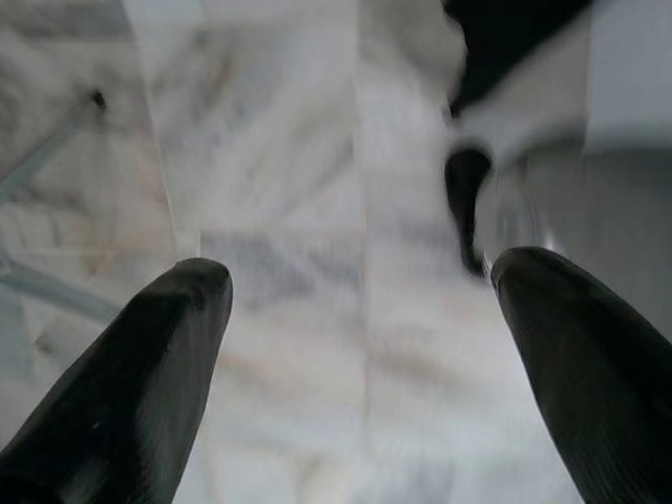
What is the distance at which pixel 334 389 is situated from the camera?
68.8 centimetres

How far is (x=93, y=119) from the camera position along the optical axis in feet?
2.291

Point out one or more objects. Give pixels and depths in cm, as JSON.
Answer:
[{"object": "marble floor", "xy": [285, 210], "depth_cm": 65.8}]

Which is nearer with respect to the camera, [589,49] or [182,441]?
[182,441]

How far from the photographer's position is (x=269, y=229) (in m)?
0.666

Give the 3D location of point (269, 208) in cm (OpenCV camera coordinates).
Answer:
(-10.8, -6.6, 66.1)

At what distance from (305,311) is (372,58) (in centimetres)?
38.7

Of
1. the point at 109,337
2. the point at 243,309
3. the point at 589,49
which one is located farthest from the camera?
the point at 243,309

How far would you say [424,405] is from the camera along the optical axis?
2.201ft

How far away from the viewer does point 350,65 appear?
61.2 cm

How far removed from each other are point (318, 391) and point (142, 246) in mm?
374

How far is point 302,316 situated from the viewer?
67.8 cm

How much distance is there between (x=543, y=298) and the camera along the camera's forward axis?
83mm

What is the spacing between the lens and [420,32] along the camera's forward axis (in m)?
0.590

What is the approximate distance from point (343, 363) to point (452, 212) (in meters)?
0.287

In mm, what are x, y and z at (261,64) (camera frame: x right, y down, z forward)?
(-115, -277, 633)

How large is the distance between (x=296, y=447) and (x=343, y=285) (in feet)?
0.952

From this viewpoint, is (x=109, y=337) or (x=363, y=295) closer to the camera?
(x=109, y=337)
